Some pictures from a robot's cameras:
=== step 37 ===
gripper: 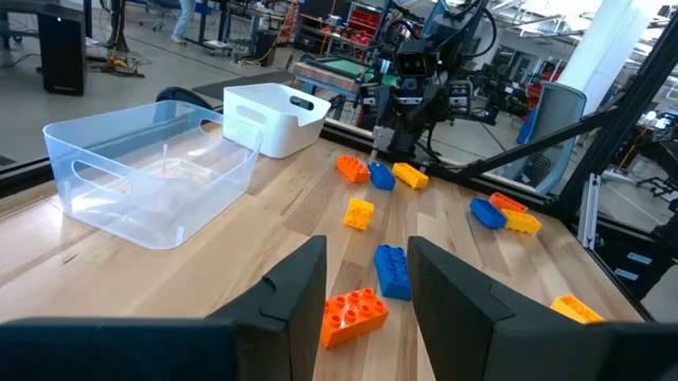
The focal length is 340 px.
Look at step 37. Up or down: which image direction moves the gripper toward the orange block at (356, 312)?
down
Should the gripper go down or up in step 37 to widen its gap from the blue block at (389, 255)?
up
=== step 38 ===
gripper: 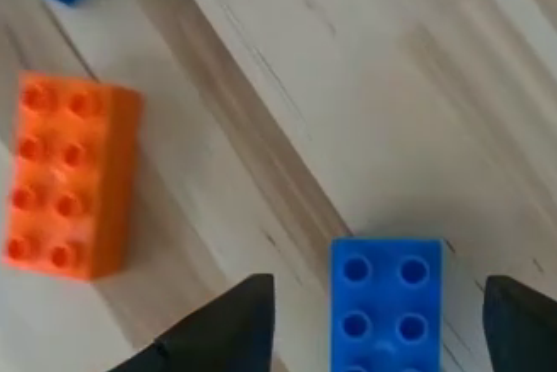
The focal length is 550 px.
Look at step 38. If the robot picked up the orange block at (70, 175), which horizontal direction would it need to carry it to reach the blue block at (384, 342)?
right
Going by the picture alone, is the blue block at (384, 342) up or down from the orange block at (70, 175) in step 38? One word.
down
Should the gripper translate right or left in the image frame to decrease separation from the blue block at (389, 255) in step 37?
right
